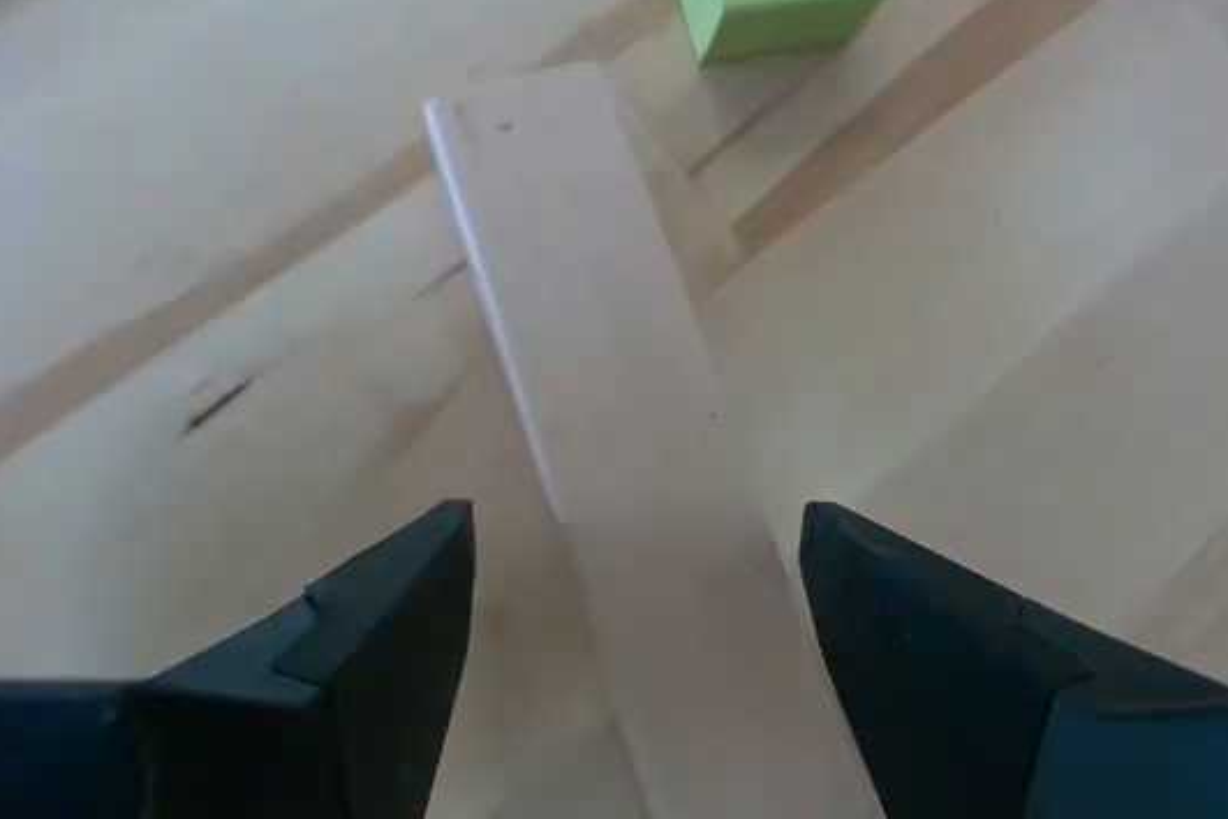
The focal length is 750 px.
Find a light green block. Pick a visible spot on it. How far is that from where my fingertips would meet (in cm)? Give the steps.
Where the fingertips would meet: pixel (653, 541), depth ≈ 11.0 cm
Light green block: pixel (734, 35), depth ≈ 13.1 cm
Forward = object depth - fingertip depth = 13.1 - 11.0 = 2.1 cm
Right of the fingertips ≈ 1.6 cm
Down from the fingertips ≈ -8.5 cm
Distance = √(forward² + right² + down²) = √(2.1² + 1.6² + (-8.5)²) = 8.9 cm
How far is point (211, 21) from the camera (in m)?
0.128
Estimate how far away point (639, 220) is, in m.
0.132
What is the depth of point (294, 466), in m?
0.120
